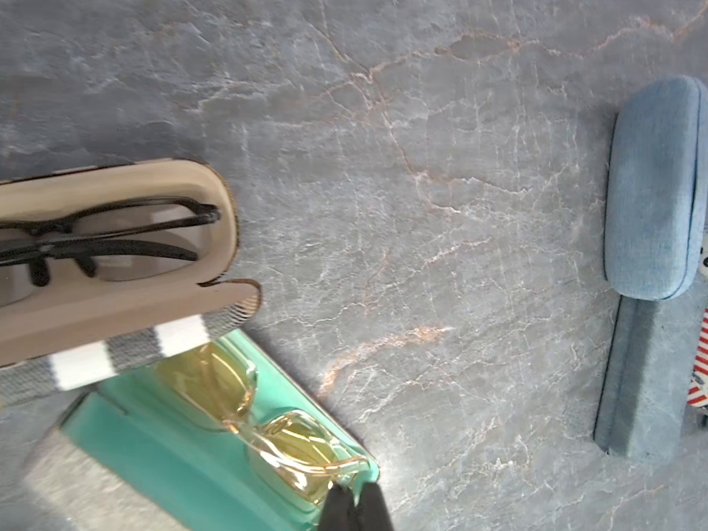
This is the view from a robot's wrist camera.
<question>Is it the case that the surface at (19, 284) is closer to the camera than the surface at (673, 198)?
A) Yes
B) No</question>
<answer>A) Yes</answer>
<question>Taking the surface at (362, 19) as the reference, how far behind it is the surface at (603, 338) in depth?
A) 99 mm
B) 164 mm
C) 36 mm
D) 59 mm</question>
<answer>A) 99 mm</answer>
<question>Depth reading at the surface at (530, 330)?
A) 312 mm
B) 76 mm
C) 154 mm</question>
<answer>A) 312 mm</answer>
